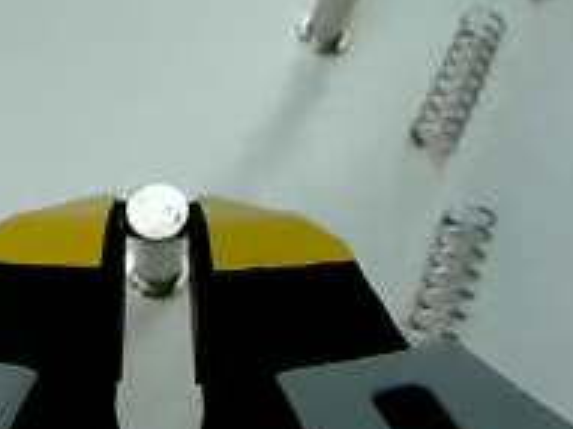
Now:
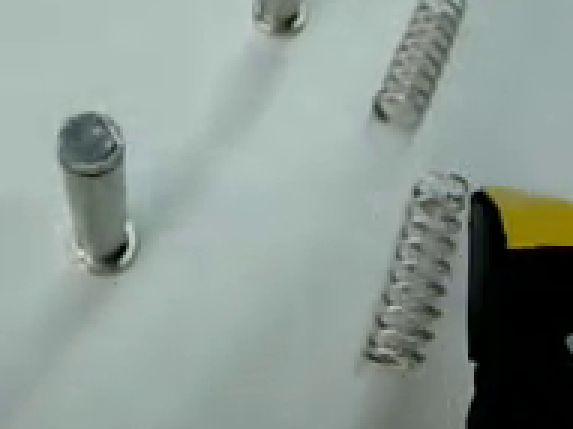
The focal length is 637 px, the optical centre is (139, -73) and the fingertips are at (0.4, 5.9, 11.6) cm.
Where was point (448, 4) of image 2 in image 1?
[487, 30]
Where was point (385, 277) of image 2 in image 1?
[414, 304]
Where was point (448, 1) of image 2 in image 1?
[487, 27]
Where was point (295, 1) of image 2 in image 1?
[340, 26]
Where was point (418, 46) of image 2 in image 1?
[457, 74]
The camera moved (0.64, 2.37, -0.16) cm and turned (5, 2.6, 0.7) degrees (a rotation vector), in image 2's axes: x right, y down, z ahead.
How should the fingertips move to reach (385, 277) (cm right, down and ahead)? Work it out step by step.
Same point in image 1: (414, 304)
Lens distortion: too large to triangulate
Estimated depth ≈ 13.4 cm
Right of the camera ≈ 6.2 cm
Down from the camera ≈ 8.8 cm
Offset = (right, down, depth) - fingertips = (6.2, 8.8, 13.4) - (0.4, 5.9, 11.6) = (5.8, 2.9, 1.8) cm
Would the fingertips close on that exact spot? no
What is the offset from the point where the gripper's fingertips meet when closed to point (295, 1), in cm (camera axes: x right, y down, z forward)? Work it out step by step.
Same point in image 1: (340, 26)
Lens distortion: small
Without the rotation = (340, 26) rotated by (-5, -2.6, -0.7) degrees = (313, 80)
Disparity in y = 80 - 1 = 79 px
Pixels from centre = 80 - (-73) = 153 px
Depth = (focal length * move down - pixels from centre * move ahead) / disparity = (637 * 2.37 - 153 * (-0.16)) / 79 = (1509.69 - (-24.48)) / 79 = 1534.17 / 79 = 19.4 cm
Right of the camera ≈ 4.9 cm
Down from the camera ≈ 2.3 cm
Offset = (right, down, depth) - fingertips = (4.9, 2.3, 19.4) - (0.4, 5.9, 11.6) = (4.5, -3.6, 7.8) cm
Would the fingertips close on that exact spot? no
